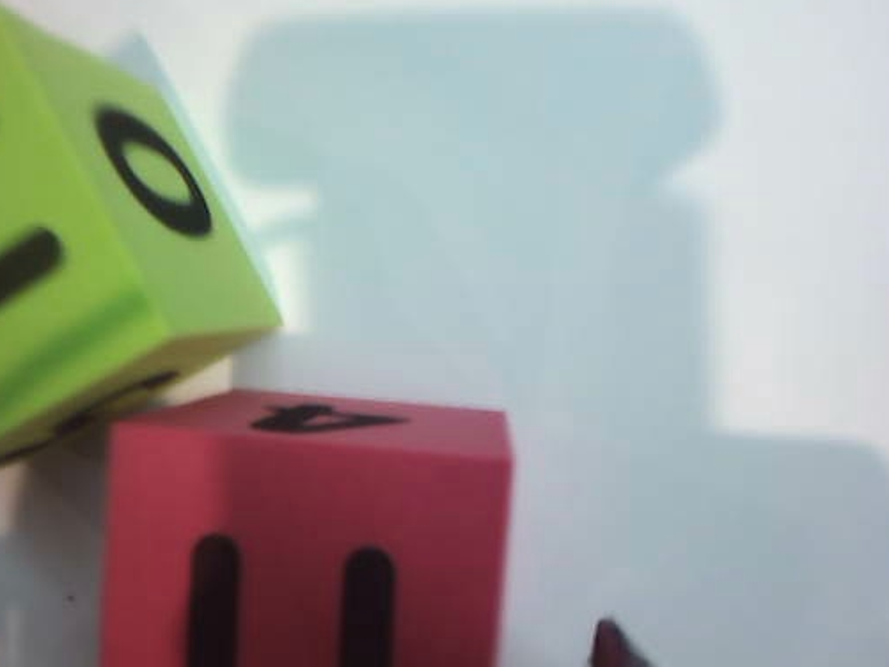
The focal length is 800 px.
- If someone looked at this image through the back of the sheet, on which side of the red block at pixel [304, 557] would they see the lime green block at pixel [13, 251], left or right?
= right
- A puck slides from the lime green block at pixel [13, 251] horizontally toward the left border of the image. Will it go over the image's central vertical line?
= no
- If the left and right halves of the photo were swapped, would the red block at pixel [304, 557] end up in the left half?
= no
